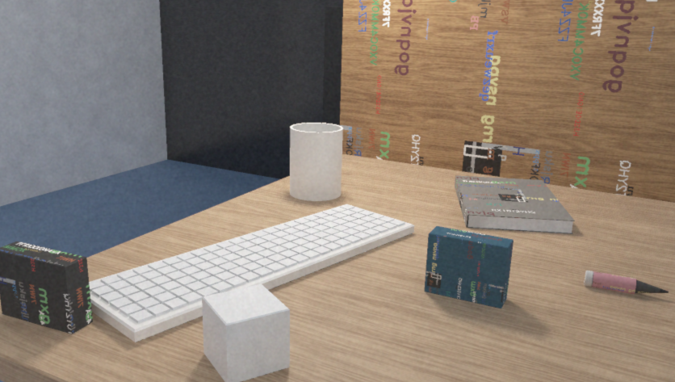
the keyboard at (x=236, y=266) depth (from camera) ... 28.2 in
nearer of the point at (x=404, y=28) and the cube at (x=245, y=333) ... The cube at (x=245, y=333)
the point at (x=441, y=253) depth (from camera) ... 26.9 in
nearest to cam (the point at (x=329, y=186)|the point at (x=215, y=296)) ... The point at (x=215, y=296)
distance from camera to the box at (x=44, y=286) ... 23.3 in
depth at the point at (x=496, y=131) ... 46.6 in
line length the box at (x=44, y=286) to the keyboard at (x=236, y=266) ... 8.1 in
